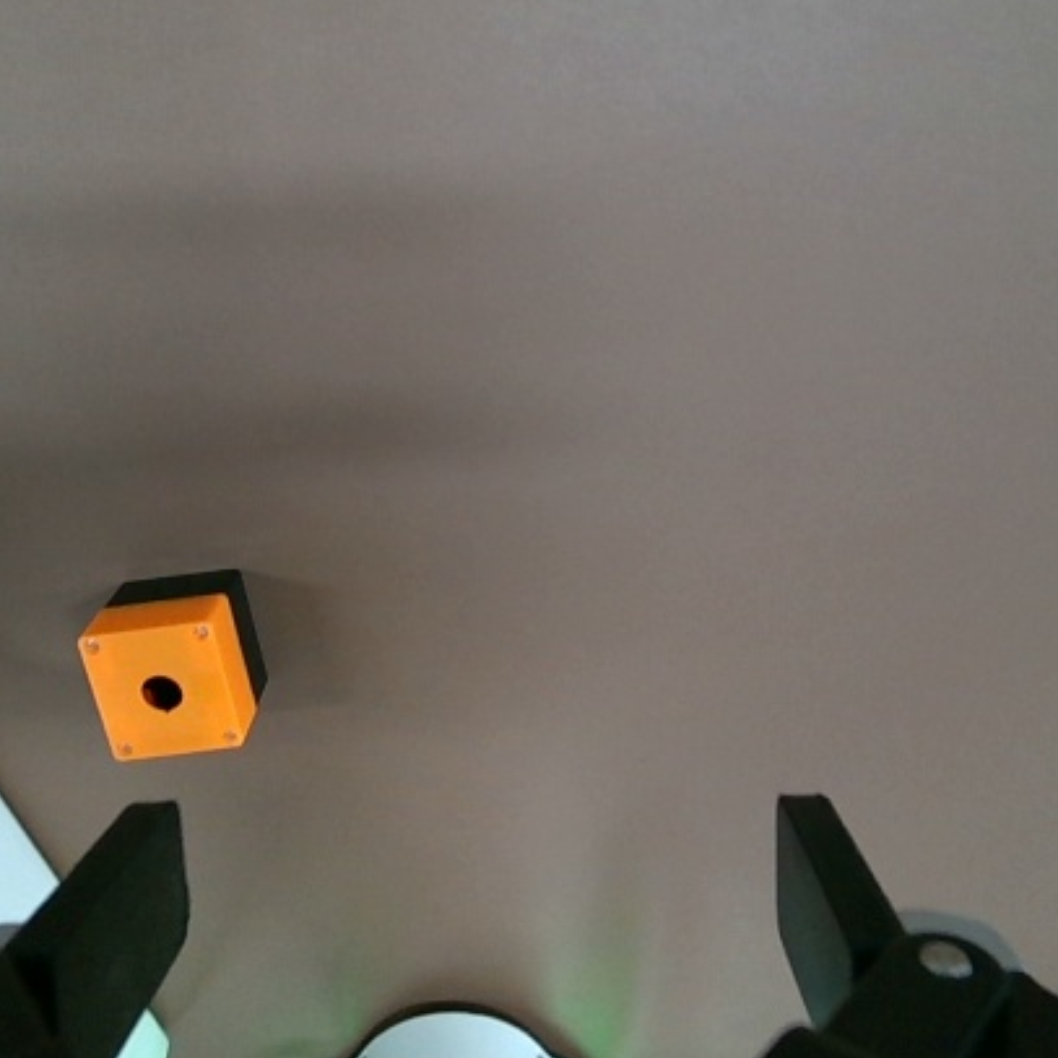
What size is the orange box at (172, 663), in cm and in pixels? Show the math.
Actual size ≈ 9.7 cm
Endpoints: (152, 580), (194, 749)
Size in the image = √((194 − 152)² + (749 − 580)²) = 174 px
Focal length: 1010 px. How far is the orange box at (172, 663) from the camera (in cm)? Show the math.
Depth = focal length × actual size / size in the image = 1010 × 9.7 / 174 = 56.3 cm
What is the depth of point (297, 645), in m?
0.598
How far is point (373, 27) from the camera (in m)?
0.484
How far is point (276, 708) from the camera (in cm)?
61.2
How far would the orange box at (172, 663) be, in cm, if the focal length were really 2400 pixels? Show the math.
Depth = focal length × actual size / size in the image = 2400 × 9.7 / 174 = 133.8 cm
